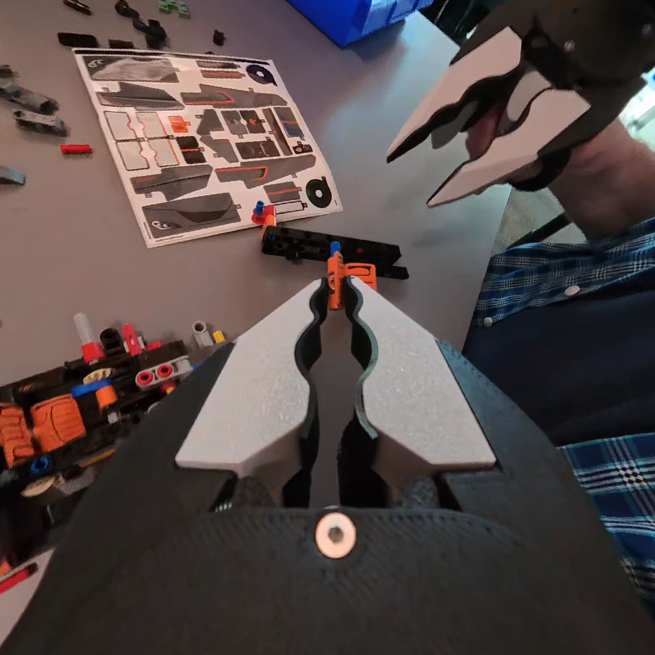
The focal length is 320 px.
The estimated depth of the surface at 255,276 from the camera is 8.6 inches.
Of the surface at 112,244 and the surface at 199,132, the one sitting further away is the surface at 199,132.
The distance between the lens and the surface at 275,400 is 3.1 inches.
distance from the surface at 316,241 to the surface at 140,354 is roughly 4.9 inches
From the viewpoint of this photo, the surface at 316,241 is 8.5 inches away.
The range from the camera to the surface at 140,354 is 5.9 inches.
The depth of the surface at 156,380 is 5.8 inches.
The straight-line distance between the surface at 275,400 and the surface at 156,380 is 3.7 inches.
